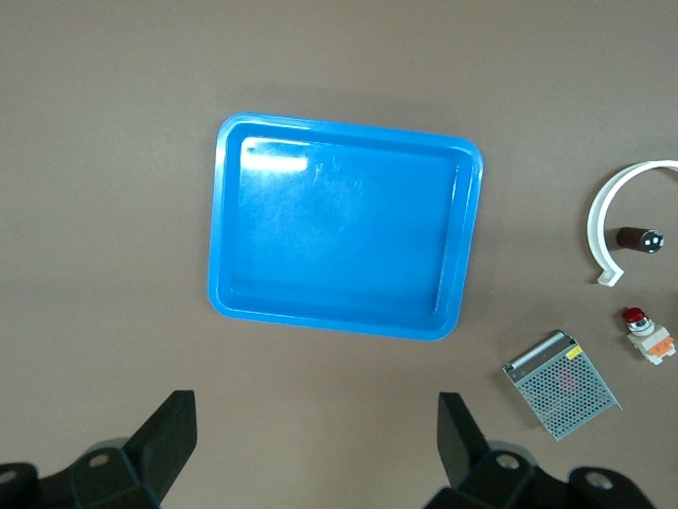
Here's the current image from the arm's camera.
### How far forward is the blue tray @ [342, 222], measured from the fingertips along where the gripper points?
15.5 inches

### how much do i slide the jaws over and up or down so they're lined up on the blue tray
Right by 0.4 inches, up by 3.0 inches

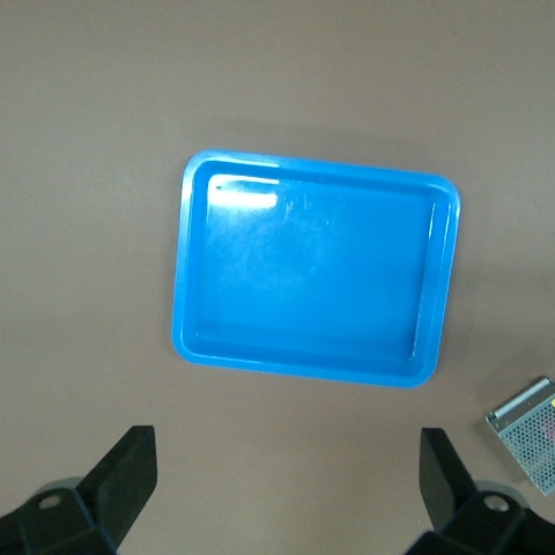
### How far forward is the blue tray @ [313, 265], measured from the fingertips along where the gripper points?
16.3 inches

### how much do i slide the jaws over and up or down so they're lined up on the blue tray
Right by 0.3 inches, up by 1.9 inches

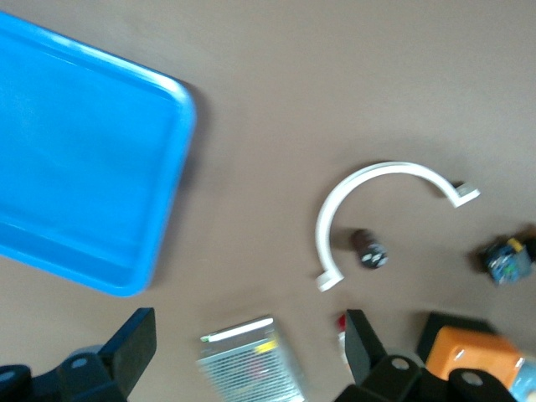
### How far forward is the blue tray @ [97, 126], measured from the fingertips along where the gripper points?
8.1 inches

### how much do i slide the jaws over and up or down so they're lined up on the blue tray @ [97, 126]
Left by 7.2 inches, up by 5.2 inches

